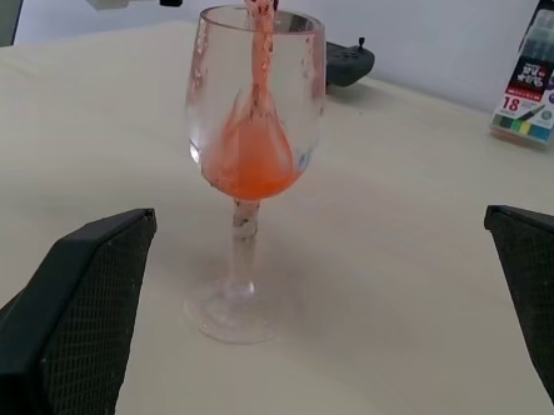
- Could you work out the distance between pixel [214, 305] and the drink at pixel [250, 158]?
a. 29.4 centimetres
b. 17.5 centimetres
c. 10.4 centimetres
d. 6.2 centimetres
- c.
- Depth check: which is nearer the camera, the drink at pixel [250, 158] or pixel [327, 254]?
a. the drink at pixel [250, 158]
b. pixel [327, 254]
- a.
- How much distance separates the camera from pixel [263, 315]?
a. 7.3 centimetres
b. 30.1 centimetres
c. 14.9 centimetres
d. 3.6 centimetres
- b.
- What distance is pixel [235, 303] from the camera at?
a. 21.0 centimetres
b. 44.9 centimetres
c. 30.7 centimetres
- c.
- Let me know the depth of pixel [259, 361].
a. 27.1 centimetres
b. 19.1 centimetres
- a.
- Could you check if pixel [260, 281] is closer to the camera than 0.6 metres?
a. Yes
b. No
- a.
